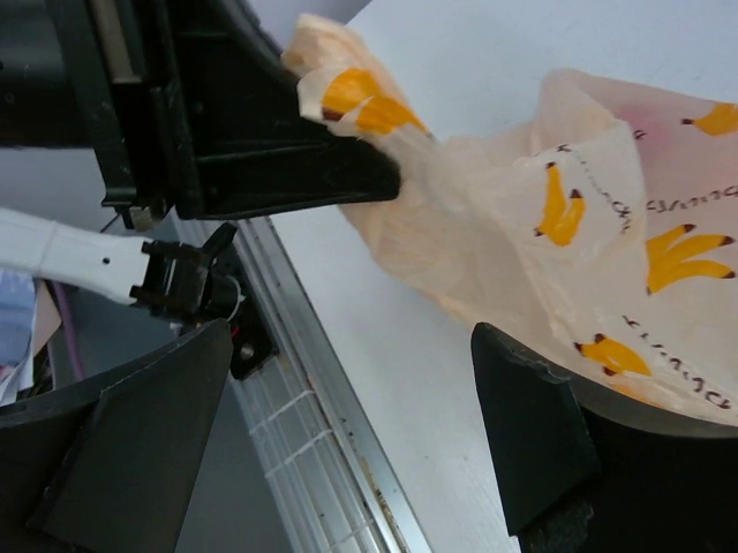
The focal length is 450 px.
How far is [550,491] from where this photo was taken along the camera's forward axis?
0.288 feet

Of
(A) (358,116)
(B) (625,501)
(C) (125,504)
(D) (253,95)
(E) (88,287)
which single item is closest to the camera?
(B) (625,501)

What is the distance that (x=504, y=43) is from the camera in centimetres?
51.1

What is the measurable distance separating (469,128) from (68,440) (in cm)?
49.9

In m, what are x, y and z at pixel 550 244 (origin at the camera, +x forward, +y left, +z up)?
(0.196, -0.079, 0.017)

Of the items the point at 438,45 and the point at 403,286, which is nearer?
the point at 403,286

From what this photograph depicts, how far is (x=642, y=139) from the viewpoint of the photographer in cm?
33.9

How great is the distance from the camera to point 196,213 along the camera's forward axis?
0.548 feet

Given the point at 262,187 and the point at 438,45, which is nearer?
the point at 262,187

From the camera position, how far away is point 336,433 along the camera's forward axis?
480mm

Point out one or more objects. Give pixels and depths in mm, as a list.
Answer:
- bag (554, 230): 200 mm

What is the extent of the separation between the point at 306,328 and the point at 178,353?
42.3 centimetres

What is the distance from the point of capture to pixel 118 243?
0.442 m

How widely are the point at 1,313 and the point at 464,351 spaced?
70.1cm

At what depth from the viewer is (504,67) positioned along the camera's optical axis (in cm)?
50.3

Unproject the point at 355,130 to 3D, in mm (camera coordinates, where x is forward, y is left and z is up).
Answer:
(145, 4, 49)

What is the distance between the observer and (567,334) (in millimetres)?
203

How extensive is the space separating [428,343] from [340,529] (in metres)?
0.205
